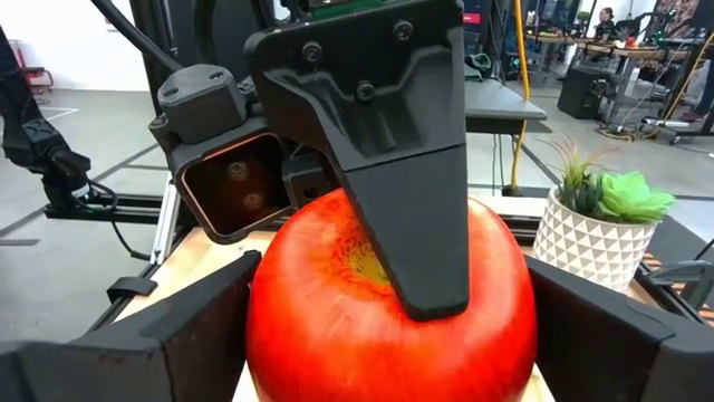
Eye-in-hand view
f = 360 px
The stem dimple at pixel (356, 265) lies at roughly eight centimetres from the camera.
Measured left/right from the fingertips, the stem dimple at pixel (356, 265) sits one centimetre to the left.
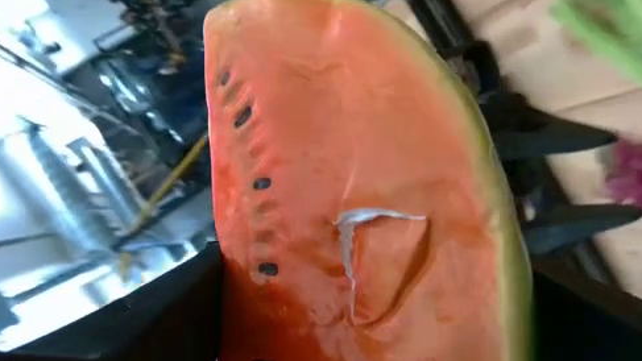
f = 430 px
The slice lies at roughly eight centimetres from the camera.
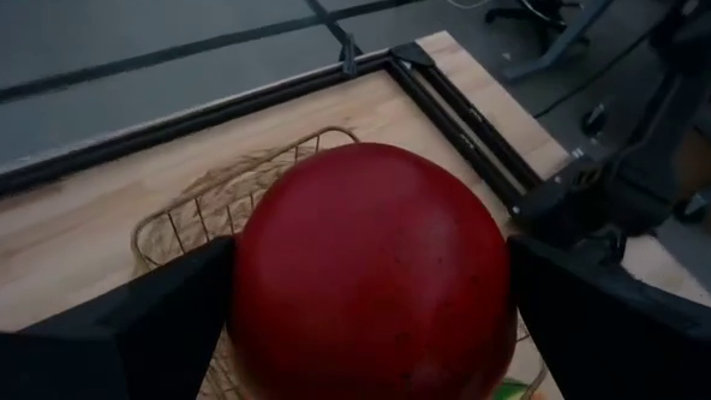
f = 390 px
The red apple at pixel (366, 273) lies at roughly eight centimetres from the camera.
